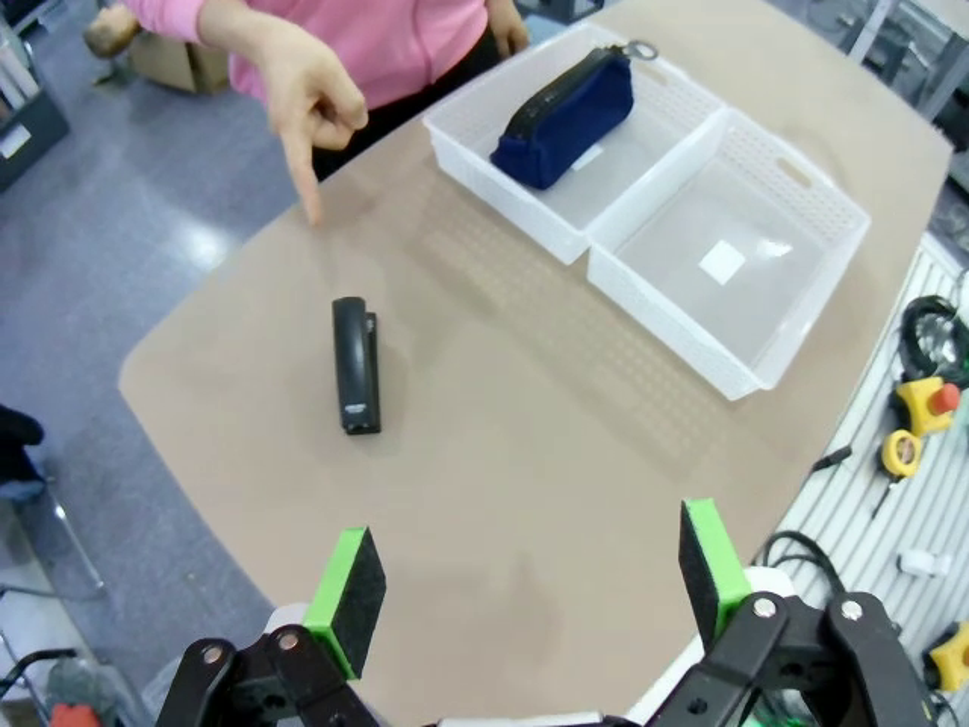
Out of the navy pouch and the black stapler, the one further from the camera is the navy pouch.
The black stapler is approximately 37 mm in width.
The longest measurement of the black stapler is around 119 mm.
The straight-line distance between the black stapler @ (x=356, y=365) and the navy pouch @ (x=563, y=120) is 338 mm.
